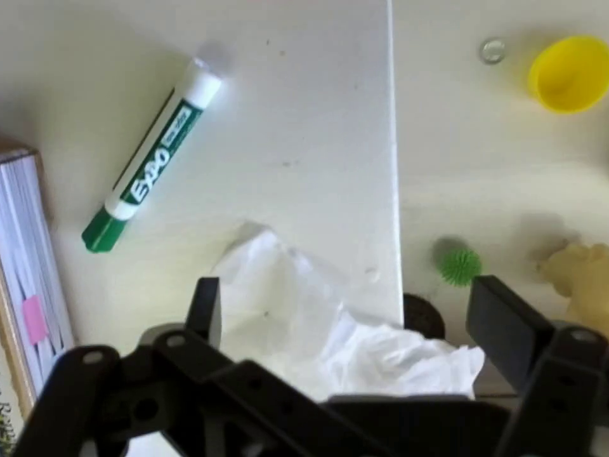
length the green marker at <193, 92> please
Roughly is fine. Around 12 cm, longest side.
